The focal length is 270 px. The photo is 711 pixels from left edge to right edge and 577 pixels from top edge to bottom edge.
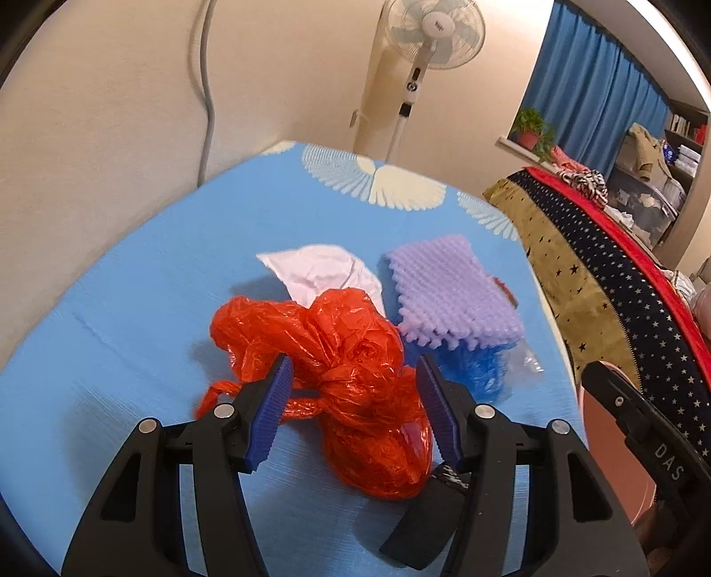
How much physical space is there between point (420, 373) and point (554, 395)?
0.585 ft

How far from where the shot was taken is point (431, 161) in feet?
4.472

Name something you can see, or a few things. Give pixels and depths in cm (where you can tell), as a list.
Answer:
- purple foam sheet [449,289]
- white crumpled paper [320,270]: 18.7 cm
- orange plastic bag [342,381]: 11.2 cm

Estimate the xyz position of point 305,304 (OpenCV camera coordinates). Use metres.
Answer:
(-0.030, 0.009, 0.165)

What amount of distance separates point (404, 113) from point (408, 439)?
131.2 cm

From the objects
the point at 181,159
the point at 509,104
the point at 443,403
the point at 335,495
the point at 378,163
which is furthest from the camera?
the point at 509,104

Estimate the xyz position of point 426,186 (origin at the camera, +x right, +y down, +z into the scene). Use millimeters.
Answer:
(129, -189, 465)

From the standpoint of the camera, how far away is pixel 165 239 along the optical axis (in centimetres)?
20.9

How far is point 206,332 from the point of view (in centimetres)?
16.3

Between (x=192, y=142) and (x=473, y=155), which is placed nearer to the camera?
(x=192, y=142)

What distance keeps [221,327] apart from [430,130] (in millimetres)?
1500

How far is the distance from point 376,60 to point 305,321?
142.0cm

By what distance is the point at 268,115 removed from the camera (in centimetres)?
39.2

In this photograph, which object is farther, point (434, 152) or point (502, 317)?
point (434, 152)

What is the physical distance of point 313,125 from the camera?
2.113 feet

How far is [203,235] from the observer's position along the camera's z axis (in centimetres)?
22.8

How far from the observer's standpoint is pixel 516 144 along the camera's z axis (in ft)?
3.931

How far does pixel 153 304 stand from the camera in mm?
161
